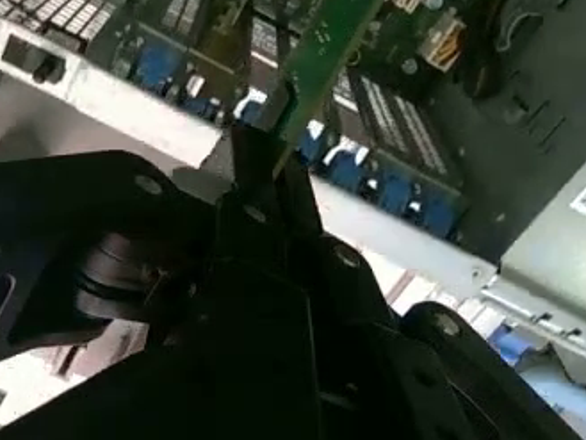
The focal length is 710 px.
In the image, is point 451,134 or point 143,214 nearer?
point 143,214

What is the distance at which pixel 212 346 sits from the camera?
0.278 feet

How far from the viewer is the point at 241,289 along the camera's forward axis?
0.315 feet

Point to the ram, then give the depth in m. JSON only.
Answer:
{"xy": [349, 6], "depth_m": 0.158}

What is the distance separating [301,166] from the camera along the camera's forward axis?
0.525 ft

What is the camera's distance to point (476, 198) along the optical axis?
11.53 inches

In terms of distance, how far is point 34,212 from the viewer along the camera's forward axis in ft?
0.307

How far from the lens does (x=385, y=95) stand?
0.356 metres

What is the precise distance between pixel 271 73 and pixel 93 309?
19.8 cm

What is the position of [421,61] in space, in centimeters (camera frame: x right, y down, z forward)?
(6.6, -8.2, 37.4)

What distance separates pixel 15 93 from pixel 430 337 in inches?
13.05

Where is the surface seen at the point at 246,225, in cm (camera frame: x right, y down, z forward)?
(-0.8, 0.1, 12.4)

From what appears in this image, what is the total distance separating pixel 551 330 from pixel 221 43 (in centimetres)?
16.7

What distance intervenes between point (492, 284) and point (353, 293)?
150mm

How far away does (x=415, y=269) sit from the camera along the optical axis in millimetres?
256

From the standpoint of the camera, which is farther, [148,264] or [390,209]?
[390,209]

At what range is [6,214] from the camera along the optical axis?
0.296ft

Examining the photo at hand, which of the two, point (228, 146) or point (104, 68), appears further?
point (104, 68)
